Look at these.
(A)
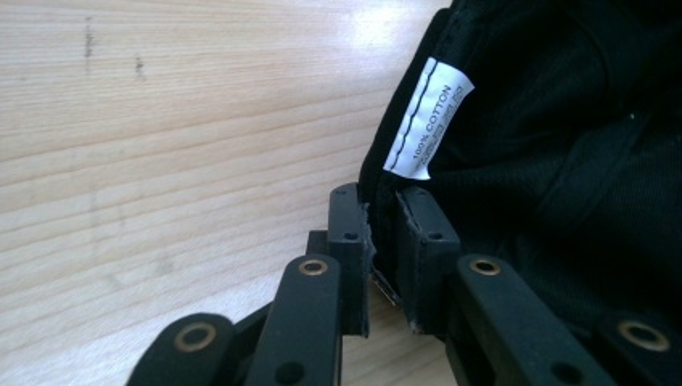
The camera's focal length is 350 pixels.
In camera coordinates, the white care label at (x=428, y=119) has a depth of 8.7 cm.
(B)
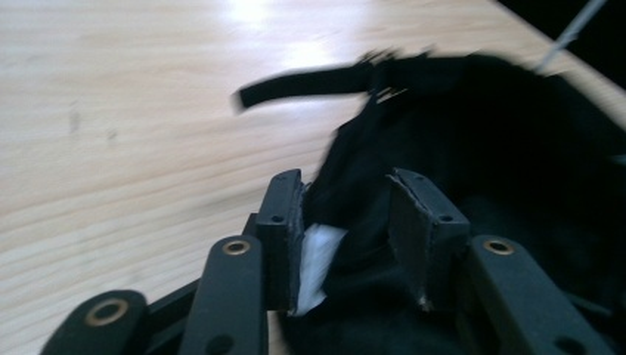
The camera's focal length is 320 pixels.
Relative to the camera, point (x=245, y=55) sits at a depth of 30.3 cm.
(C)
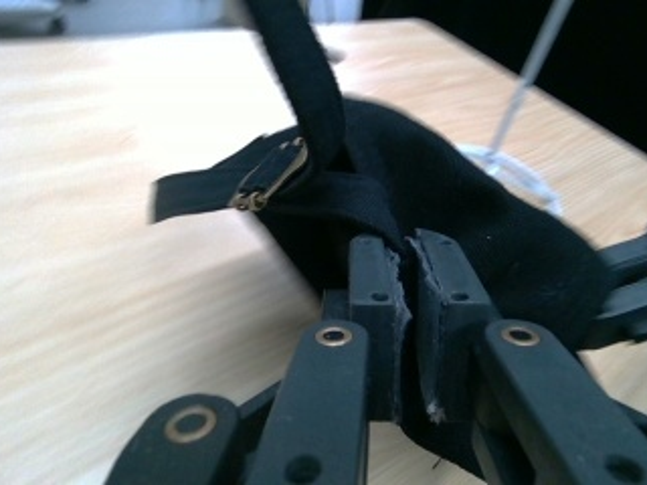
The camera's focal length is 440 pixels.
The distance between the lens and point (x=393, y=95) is 48.9 cm.
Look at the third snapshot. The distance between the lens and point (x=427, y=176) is 16.4 cm.
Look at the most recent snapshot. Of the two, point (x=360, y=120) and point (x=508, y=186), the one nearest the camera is point (x=360, y=120).
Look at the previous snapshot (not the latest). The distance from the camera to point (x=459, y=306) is 7.2 cm.
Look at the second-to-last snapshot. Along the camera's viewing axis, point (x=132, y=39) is 27.9 cm out.
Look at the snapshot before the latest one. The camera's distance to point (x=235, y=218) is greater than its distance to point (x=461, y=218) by 12.5 cm.
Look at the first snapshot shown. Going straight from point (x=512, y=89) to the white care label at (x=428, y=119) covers 3.3 cm.
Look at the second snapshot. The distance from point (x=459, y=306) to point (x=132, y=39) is 32.0 cm.
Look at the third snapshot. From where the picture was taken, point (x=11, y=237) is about 27.3 cm away.
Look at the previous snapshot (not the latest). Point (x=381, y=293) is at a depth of 17.2 cm.
